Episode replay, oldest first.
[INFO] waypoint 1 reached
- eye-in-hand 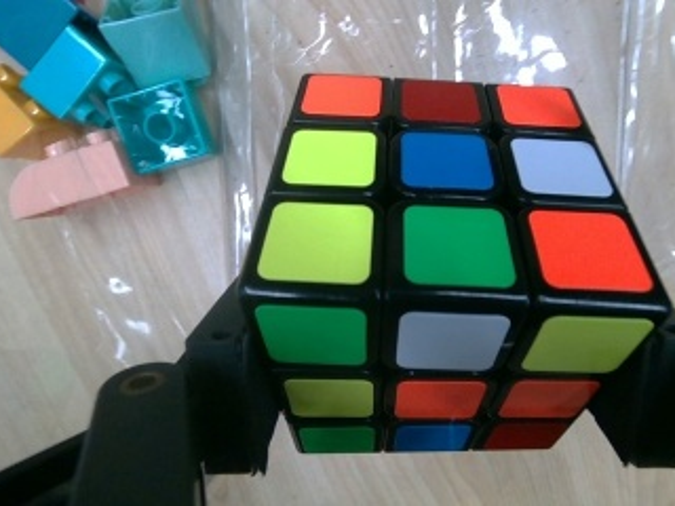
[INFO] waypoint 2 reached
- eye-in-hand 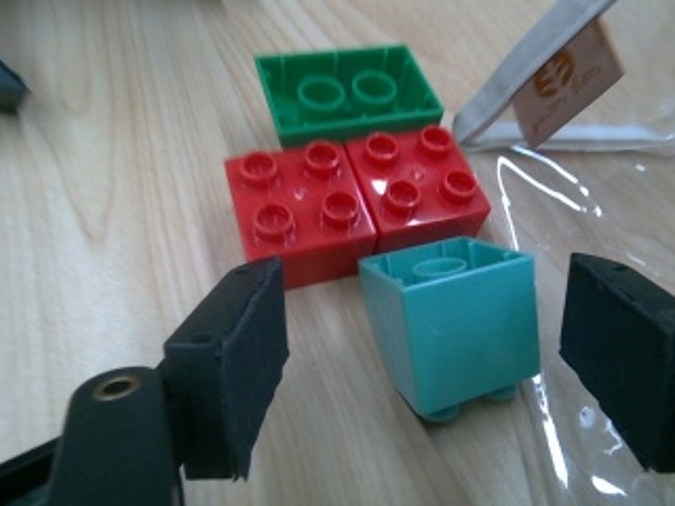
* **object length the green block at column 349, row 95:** 4.5 cm.
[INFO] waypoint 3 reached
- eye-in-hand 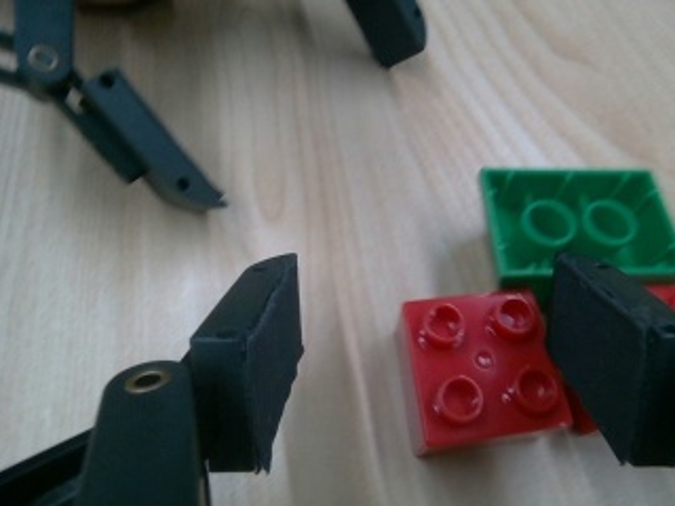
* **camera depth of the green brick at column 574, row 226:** 9.7 cm.
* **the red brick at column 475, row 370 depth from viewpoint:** 9.9 cm.
